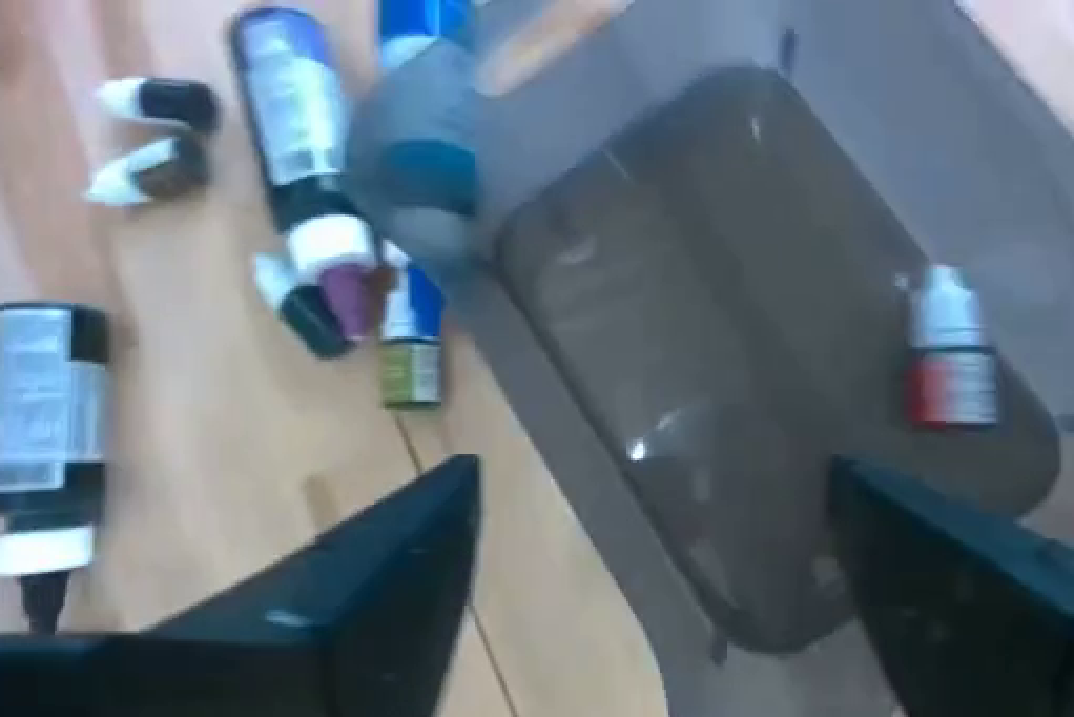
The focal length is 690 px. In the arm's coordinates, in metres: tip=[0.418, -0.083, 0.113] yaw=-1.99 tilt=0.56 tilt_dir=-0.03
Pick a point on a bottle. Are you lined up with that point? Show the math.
Bottle: pixel (280, 45)
Where the gripper would land: (723, 490)
Offset right in the picture ≈ -0.144 m
Offset up in the picture ≈ 0.151 m
Picture right, in the arm's axes = (cos(yaw), sin(yaw)) = (cos(-1.99), sin(-1.99)) = (-0.407, -0.913)
Picture up, in the arm's axes = (-sin(yaw), cos(yaw)) = (0.913, -0.407)
Move = offset right · picture right + offset up · picture up = -0.144 · (-0.407, -0.913) + 0.151 · (0.913, -0.407) = (0.196, 0.070) m
New position = tip + move = (0.418, -0.083) + (0.196, 0.070) = (0.614, -0.013) m
Distance to move = √(0.196² + 0.070²) = 0.208 m
Lined up (within 0.02 m)? 0.208 ≥ 0.02, so no
